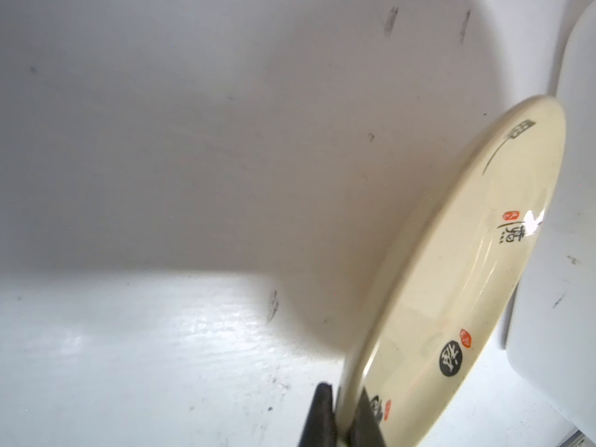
depth from camera for the spot at pixel column 89, row 210
(A) 85 millimetres
(B) 47 millimetres
(A)
depth from camera for the spot at pixel column 298, row 256
(A) 116 millimetres
(B) 59 millimetres
(C) 30 millimetres
(A)
depth from camera for the spot at pixel column 555, row 371
(A) 131 millimetres
(B) 189 millimetres
(C) 63 millimetres
(D) 90 millimetres
(B)
depth from camera for the spot at pixel column 339, row 390
(A) 210 millimetres
(B) 81 millimetres
(C) 130 millimetres
(D) 50 millimetres
(B)
depth from camera for the spot at pixel column 331, row 67
(A) 22 millimetres
(B) 46 millimetres
(C) 96 millimetres
(C)
depth from camera for the spot at pixel column 273, row 386
(A) 194 millimetres
(B) 96 millimetres
(C) 136 millimetres
(C)
What's the as-the-crow-flies distance from the spot at pixel column 89, row 210 to the spot at pixel column 331, row 67?
(A) 77 millimetres
(B) 117 millimetres
(A)
Find the depth of the spot at pixel column 44, row 242.
(A) 160 millimetres
(B) 308 millimetres
(C) 83 millimetres
(C)
